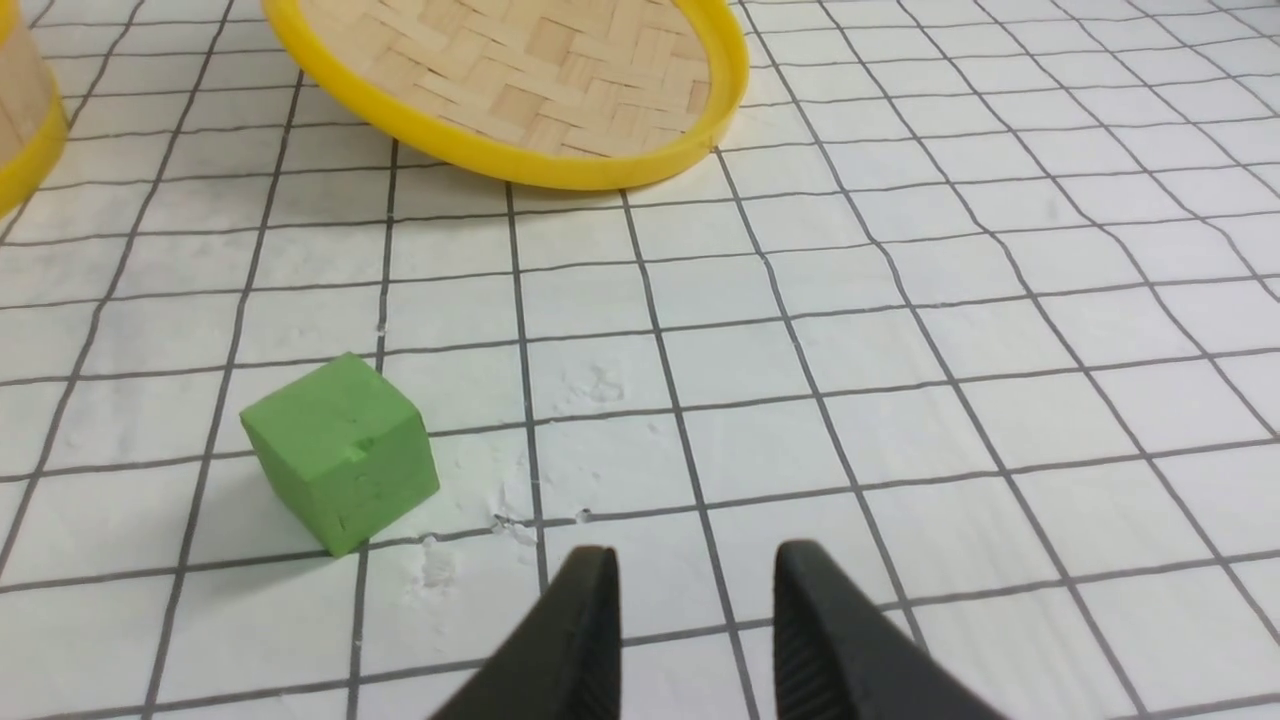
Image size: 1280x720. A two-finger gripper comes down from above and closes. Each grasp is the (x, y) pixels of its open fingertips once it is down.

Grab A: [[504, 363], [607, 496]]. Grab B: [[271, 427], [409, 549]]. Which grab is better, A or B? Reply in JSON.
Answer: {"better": "B", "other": "misses"}

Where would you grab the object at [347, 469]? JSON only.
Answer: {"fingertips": [[199, 513], [489, 442]]}

